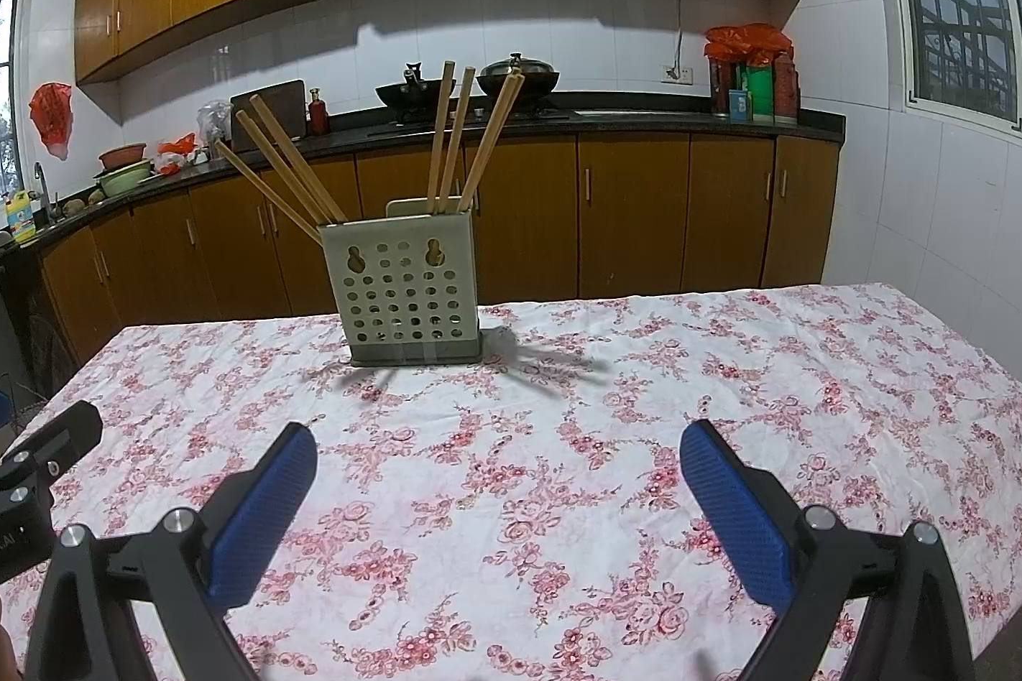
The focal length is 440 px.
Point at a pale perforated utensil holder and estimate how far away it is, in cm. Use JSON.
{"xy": [404, 281], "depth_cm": 38.0}
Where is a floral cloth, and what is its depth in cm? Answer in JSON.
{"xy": [500, 577], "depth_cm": 21.6}
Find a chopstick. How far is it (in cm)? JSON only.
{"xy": [444, 194], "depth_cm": 33.9}
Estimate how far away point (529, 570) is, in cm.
21.9
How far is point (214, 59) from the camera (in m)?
1.67
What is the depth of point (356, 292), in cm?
38.5
